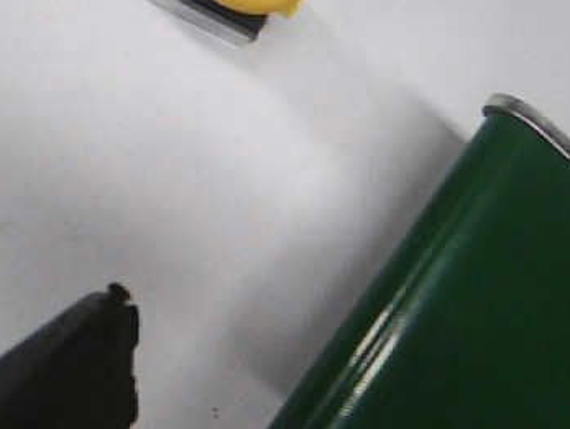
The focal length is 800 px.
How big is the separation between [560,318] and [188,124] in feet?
0.45

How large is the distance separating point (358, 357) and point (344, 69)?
0.11m

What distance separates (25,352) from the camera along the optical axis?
0.10 metres

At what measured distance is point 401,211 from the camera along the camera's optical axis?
295 mm

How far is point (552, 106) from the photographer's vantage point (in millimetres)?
307

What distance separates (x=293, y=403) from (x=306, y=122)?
10.1 cm

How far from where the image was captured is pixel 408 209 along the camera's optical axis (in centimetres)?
29.5

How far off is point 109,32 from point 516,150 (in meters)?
0.14

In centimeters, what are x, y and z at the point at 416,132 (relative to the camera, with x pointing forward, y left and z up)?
(29.4, -4.9, 3.0)

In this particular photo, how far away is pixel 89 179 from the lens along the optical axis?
0.892ft

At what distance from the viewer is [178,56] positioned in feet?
0.90

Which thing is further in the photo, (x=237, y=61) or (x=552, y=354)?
(x=237, y=61)

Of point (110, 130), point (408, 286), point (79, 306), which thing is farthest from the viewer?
point (110, 130)

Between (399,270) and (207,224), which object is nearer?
(399,270)

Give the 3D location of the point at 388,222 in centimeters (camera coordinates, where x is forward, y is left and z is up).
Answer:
(29.4, -3.8, -0.3)

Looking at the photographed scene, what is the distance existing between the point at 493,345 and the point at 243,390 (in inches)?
3.73

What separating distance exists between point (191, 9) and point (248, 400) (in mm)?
134

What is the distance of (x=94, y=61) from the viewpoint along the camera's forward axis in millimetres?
269

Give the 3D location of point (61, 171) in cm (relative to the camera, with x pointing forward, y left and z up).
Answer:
(27.0, 7.2, 1.4)

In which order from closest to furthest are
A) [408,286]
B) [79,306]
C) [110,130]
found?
[79,306] < [408,286] < [110,130]

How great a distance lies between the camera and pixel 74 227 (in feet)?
0.89

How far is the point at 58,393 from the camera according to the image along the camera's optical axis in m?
0.10

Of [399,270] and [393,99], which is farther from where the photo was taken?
[393,99]
